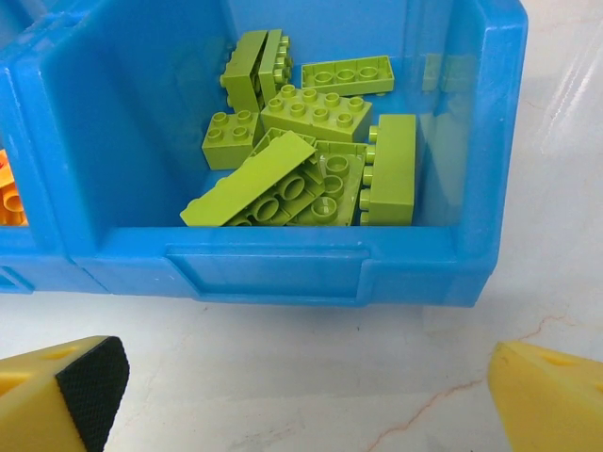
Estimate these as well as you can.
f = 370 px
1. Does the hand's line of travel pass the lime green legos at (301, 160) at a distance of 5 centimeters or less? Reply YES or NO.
YES
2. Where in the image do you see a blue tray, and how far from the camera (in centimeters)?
(272, 268), 13.5 centimeters
